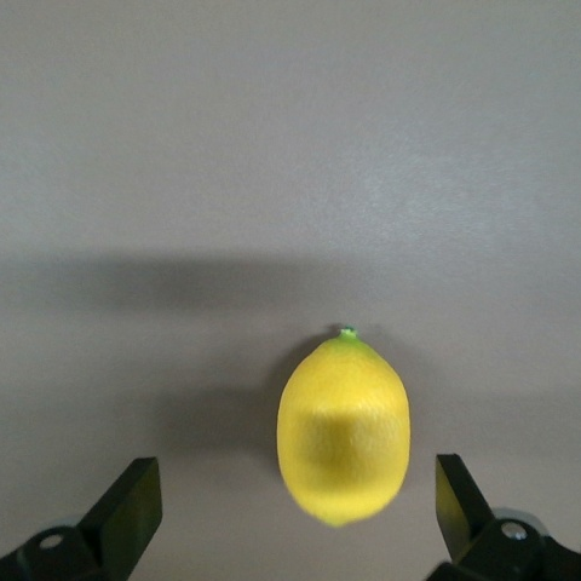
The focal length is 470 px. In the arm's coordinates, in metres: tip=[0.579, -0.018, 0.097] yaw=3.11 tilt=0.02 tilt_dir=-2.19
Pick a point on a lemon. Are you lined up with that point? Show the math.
Lemon: at (343, 430)
Where the gripper would land: (303, 421)
Gap right in the image ~ 0.017 m
Gap up in the image ~ -0.002 m
Image right, in the arm's axes = (cos(yaw), sin(yaw)) = (cos(3.11), sin(3.11)) = (-1.000, 0.032)
Image up, in the arm's axes = (-sin(yaw), cos(yaw)) = (-0.032, -1.000)
Move = gap right * image right + gap up * image up = 0.017 * (-1.000, 0.032) + (-0.002) * (-0.032, -1.000) = (-0.017, 0.003) m
Target = tip + move = (0.579, -0.018) + (-0.017, 0.003) = (0.562, -0.015) m
Length of the move = sqrt((-0.017)**2 + 0.003**2) = 0.017 m
Lined up (within 0.02 m)? 0.017 < 0.02, so yes
